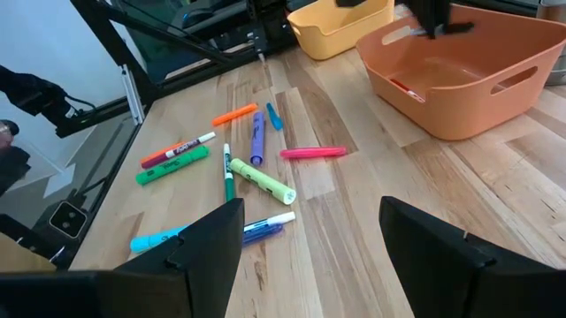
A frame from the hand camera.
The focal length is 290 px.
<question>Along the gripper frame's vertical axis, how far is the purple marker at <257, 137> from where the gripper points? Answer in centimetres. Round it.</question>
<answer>Move the gripper 6 centimetres down.</answer>
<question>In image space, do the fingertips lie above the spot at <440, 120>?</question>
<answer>No.</answer>
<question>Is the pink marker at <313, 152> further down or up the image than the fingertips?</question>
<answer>The pink marker at <313, 152> is further up in the image.</answer>
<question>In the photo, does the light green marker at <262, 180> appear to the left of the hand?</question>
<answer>Yes</answer>
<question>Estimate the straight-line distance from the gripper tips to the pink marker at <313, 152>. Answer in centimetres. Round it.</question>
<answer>About 26 centimetres straight-line.</answer>
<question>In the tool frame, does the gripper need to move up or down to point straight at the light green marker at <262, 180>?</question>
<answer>Move down.</answer>
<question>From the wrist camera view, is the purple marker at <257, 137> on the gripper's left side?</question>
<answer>Yes</answer>
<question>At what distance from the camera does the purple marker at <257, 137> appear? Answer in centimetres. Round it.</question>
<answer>About 43 centimetres from the camera.</answer>
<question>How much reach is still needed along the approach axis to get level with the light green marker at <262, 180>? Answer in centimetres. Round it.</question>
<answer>Around 22 centimetres forward.</answer>
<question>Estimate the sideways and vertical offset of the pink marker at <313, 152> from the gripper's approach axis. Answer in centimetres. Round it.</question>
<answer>Go 2 centimetres right and 7 centimetres down.</answer>
